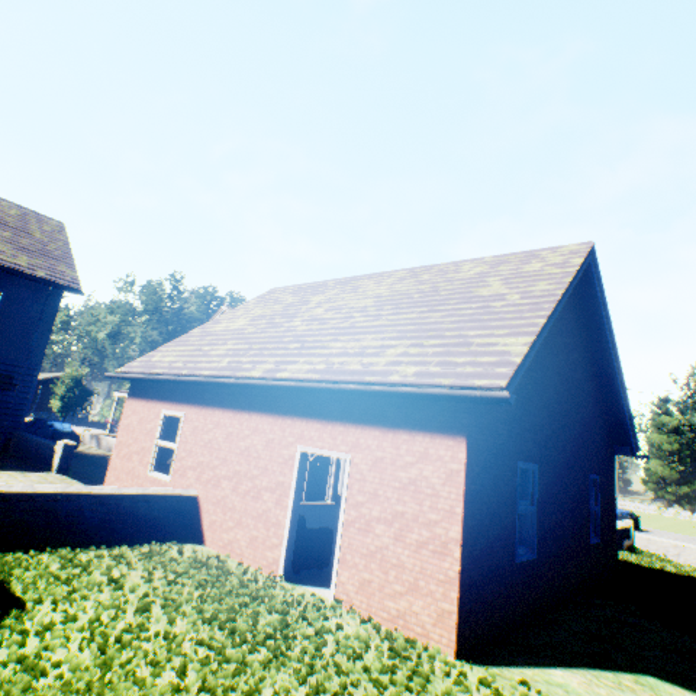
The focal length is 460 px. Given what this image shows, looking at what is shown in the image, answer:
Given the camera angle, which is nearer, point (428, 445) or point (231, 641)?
point (231, 641)

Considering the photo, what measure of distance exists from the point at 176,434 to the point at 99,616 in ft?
30.2

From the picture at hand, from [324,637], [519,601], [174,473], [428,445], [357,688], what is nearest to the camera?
[357,688]

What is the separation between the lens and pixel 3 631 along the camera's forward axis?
476 centimetres

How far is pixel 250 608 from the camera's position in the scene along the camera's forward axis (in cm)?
664

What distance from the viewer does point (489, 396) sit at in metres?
6.37

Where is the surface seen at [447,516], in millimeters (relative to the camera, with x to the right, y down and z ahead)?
(1353, 2311, 6811)

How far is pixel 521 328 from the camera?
26.3 ft

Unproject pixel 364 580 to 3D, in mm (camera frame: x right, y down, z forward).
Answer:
(222, 3452, 7364)

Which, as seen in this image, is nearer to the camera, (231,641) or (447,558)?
(231,641)

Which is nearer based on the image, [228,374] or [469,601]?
[469,601]

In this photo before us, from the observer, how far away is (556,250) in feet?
38.4

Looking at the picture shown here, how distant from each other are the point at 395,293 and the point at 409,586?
722 cm

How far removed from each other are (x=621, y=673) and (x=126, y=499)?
323 inches

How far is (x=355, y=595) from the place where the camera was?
740 centimetres

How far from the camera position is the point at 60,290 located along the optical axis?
19038 millimetres

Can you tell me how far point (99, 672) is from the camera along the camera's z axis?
14.7 ft

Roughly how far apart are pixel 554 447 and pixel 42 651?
9.15m

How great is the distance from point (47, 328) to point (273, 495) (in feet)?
50.3

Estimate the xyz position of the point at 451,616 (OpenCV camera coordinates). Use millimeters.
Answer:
(1317, 3454, 6505)

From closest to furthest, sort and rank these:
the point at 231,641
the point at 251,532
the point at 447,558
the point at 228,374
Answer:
1. the point at 231,641
2. the point at 447,558
3. the point at 251,532
4. the point at 228,374

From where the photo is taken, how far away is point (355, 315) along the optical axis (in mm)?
11523

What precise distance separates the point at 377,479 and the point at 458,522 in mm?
1413
